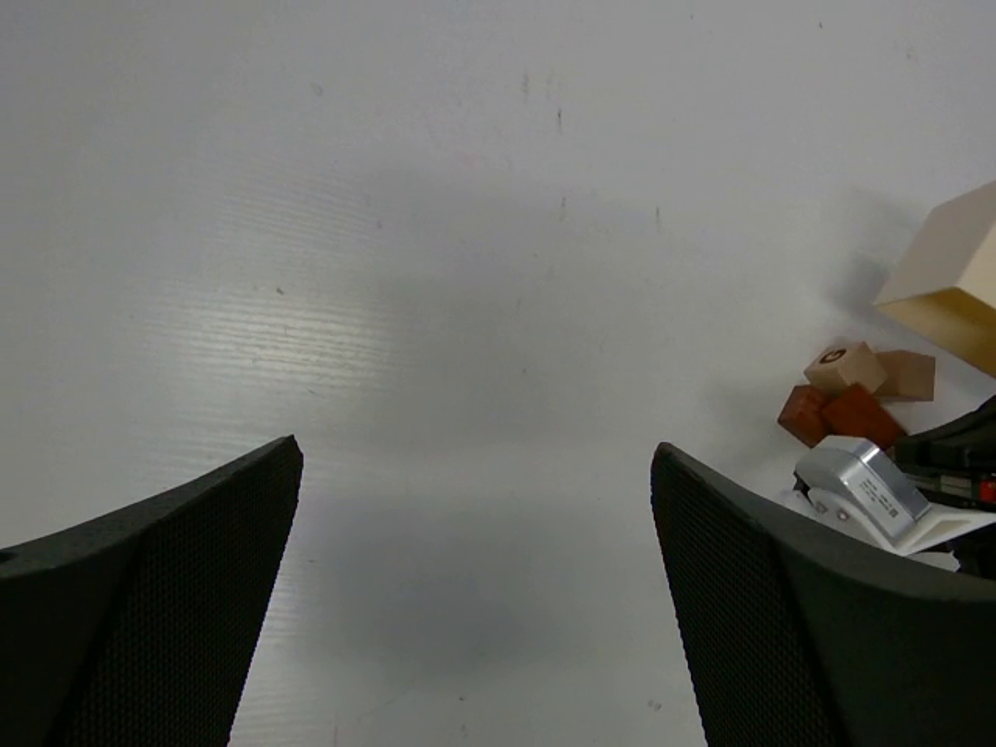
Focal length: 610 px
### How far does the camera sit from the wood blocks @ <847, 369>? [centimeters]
38.1 centimetres

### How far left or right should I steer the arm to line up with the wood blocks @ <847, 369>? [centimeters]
right by 22.5 centimetres

